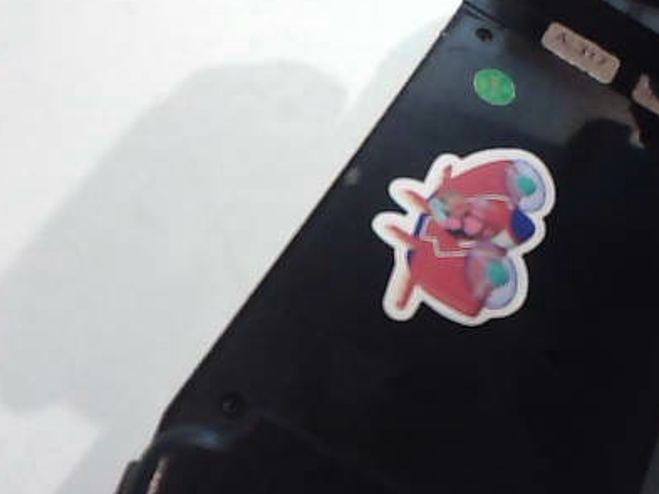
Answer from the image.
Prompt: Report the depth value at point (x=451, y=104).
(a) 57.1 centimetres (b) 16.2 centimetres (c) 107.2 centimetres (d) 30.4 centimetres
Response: (b) 16.2 centimetres

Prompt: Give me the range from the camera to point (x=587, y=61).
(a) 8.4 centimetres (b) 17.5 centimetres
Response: (b) 17.5 centimetres

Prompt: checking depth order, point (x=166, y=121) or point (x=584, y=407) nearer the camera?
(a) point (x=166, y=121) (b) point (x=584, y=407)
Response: (b) point (x=584, y=407)

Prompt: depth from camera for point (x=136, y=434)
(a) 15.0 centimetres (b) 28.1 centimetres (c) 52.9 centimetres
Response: (a) 15.0 centimetres

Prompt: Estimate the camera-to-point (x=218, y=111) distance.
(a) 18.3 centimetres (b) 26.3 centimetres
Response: (a) 18.3 centimetres

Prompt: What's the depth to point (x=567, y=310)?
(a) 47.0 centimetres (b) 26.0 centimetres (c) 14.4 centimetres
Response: (c) 14.4 centimetres

